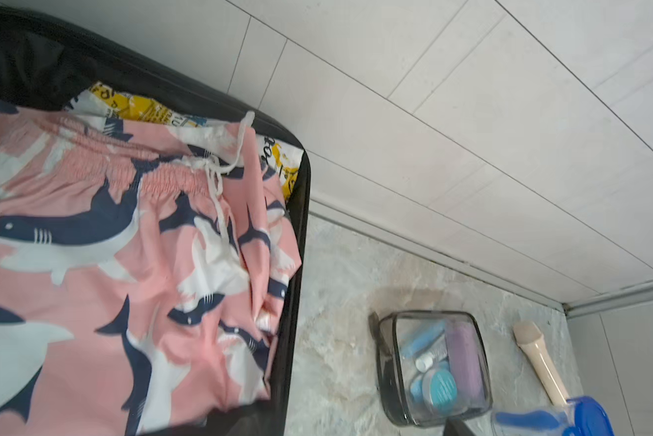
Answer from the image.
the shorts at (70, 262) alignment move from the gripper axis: Left: 22 cm; down: 4 cm
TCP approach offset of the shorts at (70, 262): 17 cm
